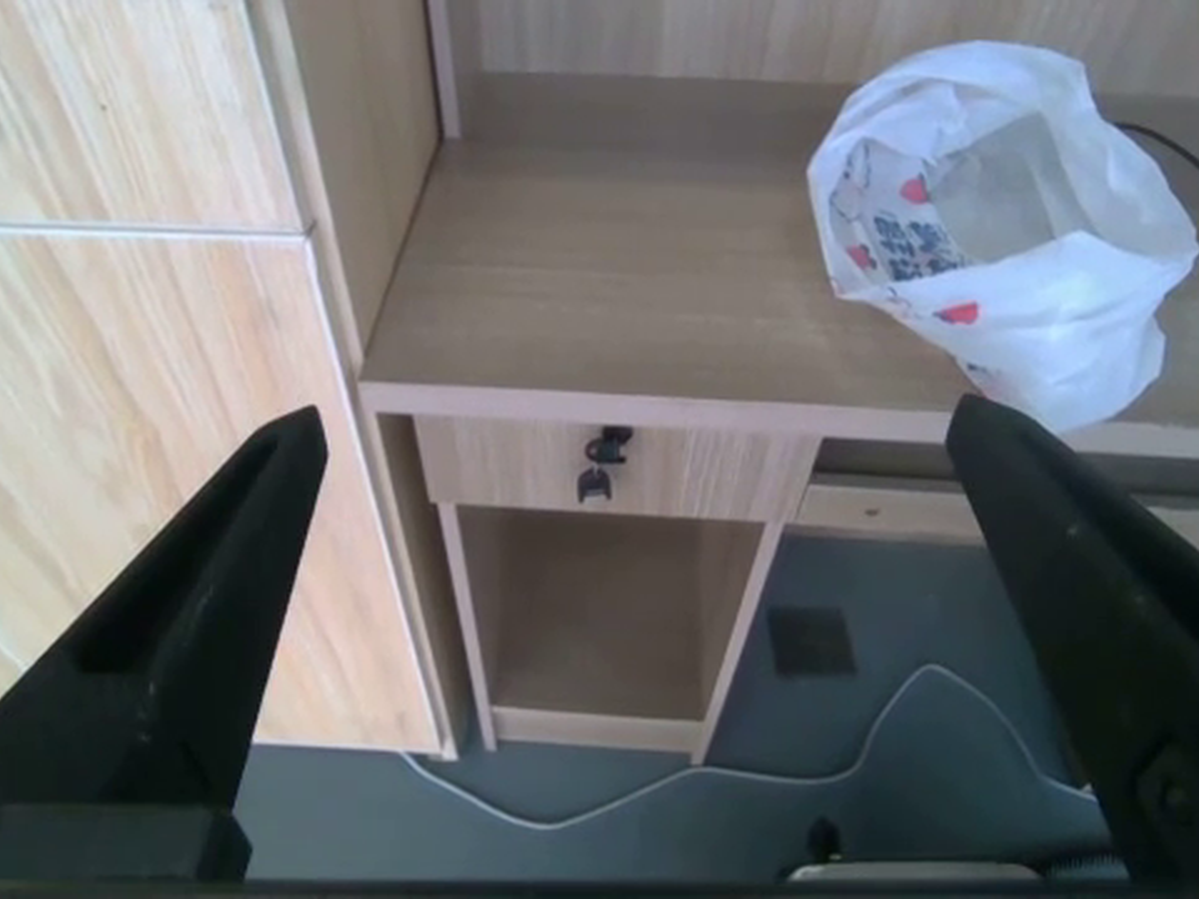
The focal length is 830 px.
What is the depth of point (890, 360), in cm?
53.7
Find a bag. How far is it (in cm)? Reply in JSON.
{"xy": [1002, 223], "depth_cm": 63.2}
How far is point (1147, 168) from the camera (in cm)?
56.5
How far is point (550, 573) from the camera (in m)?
1.044
